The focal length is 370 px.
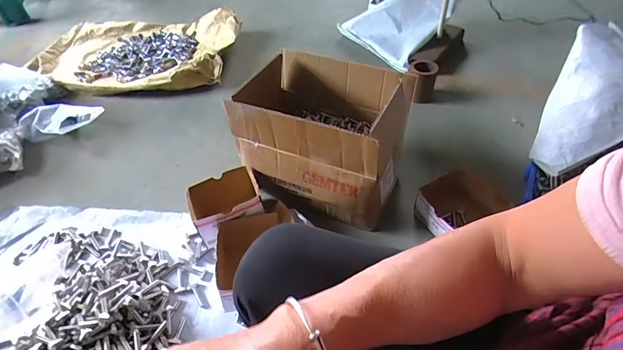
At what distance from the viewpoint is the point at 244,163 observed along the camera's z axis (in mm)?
846

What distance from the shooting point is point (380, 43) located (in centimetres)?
135.7

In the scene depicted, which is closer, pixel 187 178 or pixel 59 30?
pixel 187 178

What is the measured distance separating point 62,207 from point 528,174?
3.686 feet

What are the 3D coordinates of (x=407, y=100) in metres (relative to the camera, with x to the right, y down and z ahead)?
(0.207, -0.160, 0.792)

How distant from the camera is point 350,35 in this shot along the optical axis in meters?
1.42

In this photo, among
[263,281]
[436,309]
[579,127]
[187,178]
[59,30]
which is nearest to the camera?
[436,309]

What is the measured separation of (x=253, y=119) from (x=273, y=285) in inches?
17.46

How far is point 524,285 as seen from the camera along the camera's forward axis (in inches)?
11.99

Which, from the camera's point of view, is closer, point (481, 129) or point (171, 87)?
point (481, 129)

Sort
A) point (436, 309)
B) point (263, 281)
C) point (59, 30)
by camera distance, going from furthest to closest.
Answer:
point (59, 30)
point (263, 281)
point (436, 309)

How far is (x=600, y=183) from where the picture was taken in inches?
9.46

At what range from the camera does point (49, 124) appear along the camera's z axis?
1039 mm

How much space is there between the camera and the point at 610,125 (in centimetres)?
77.7

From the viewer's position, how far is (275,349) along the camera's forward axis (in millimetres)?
235

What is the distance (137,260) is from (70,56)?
1.03m

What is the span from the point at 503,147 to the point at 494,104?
162 millimetres

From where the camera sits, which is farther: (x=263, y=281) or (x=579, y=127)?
(x=579, y=127)

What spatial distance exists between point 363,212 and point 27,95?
1.05m

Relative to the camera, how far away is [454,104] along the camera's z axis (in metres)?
1.15

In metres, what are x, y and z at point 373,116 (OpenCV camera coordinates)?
(0.149, -0.141, 0.895)

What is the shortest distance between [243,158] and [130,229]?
31.1cm

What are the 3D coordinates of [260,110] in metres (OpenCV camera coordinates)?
(-0.097, -0.123, 0.706)
